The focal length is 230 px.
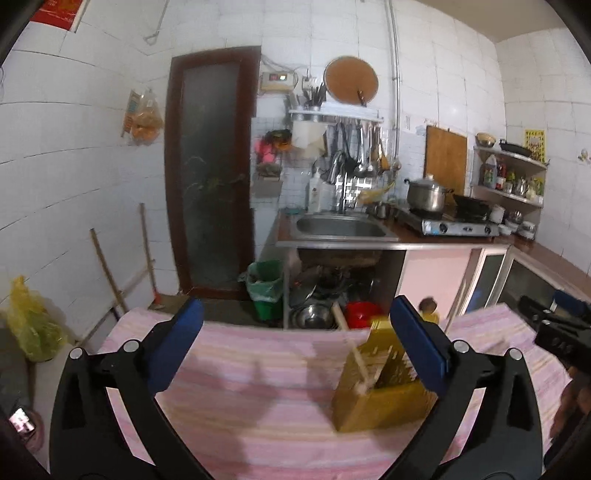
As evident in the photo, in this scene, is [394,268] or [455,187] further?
[455,187]

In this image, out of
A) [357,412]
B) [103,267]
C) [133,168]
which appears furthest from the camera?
[133,168]

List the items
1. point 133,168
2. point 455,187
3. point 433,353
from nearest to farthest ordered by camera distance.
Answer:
1. point 433,353
2. point 133,168
3. point 455,187

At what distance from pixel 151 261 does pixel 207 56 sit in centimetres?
159.5

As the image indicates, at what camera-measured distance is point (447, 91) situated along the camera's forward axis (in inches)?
47.90

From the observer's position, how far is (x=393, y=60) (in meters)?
1.149

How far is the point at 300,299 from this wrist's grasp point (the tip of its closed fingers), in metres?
1.289

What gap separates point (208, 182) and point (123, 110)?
838 mm

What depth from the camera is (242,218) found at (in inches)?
59.62

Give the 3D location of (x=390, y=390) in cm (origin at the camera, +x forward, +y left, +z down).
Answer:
(18.9, -10.3, 16.7)

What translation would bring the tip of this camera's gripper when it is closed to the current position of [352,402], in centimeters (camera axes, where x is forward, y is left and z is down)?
(6.9, -6.5, 15.2)

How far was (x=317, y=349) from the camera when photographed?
39.5cm

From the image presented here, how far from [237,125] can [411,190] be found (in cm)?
113.1

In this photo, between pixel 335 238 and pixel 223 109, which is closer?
pixel 335 238

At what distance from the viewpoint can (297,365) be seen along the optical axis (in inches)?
14.04

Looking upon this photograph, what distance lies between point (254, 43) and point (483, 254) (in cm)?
198.0

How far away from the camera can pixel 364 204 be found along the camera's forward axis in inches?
56.74

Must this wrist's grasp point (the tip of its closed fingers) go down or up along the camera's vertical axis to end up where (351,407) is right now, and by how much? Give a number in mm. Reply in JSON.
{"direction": "down", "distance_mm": 162}

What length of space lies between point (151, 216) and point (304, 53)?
1582 mm

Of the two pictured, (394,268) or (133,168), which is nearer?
(394,268)

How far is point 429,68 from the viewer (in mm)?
1161

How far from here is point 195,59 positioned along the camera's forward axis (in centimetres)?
111.5

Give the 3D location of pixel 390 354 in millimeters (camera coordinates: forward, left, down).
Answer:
(262, -131, 163)

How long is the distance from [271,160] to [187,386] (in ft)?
4.187

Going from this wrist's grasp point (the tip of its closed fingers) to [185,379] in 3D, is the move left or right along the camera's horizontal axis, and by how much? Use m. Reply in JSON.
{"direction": "left", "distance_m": 0.184}

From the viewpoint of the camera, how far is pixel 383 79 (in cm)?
120.9

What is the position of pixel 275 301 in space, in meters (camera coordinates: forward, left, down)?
(1.210, 0.109, 0.359)
